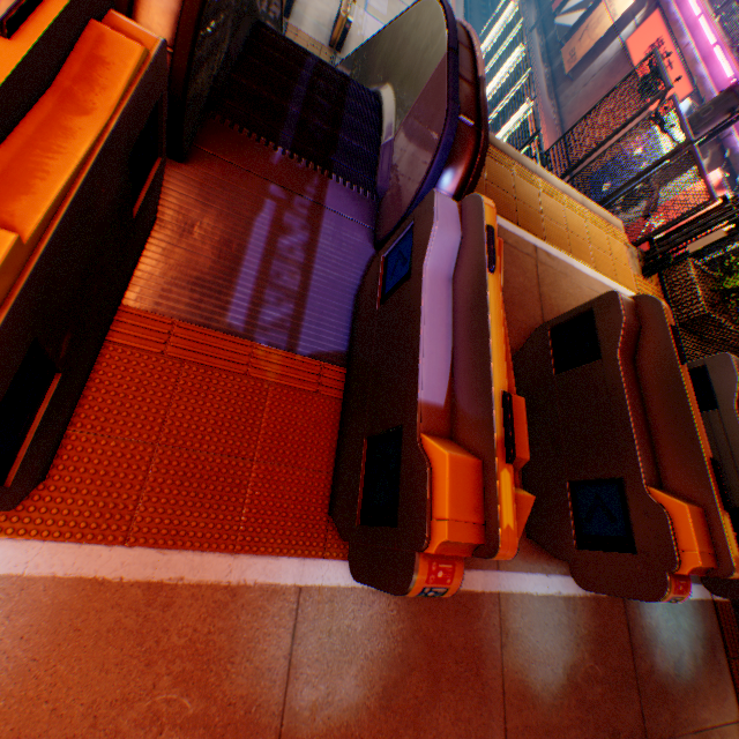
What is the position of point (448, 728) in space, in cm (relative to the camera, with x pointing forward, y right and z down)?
(225, 48, 218)

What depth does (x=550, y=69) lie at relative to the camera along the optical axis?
24.7 m

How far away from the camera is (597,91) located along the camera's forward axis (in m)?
20.4

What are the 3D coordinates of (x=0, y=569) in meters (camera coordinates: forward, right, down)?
(1.60, -1.60, 0.87)

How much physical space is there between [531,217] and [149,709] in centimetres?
557

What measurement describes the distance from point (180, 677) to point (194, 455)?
3.39 feet

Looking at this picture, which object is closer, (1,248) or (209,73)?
(1,248)

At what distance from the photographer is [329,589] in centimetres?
219

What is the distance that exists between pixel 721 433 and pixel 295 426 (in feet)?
12.8

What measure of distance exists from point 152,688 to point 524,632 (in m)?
2.41

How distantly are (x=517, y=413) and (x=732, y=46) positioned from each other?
23.9 metres

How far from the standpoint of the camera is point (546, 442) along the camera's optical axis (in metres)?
3.06

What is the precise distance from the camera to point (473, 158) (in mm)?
2752

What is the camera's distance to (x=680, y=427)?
2426 millimetres

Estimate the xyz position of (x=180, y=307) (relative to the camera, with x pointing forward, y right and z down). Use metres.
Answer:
(2.31, -1.18, -0.39)

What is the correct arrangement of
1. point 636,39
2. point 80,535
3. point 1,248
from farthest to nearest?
point 636,39
point 80,535
point 1,248

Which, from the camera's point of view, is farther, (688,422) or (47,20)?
(688,422)

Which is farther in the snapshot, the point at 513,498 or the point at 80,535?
the point at 80,535

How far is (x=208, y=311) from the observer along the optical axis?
2385mm

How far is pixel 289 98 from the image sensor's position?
337 cm

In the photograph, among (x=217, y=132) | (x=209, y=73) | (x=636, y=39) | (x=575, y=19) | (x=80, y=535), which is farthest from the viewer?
(x=575, y=19)

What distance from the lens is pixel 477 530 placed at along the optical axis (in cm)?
142

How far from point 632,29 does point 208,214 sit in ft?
91.9
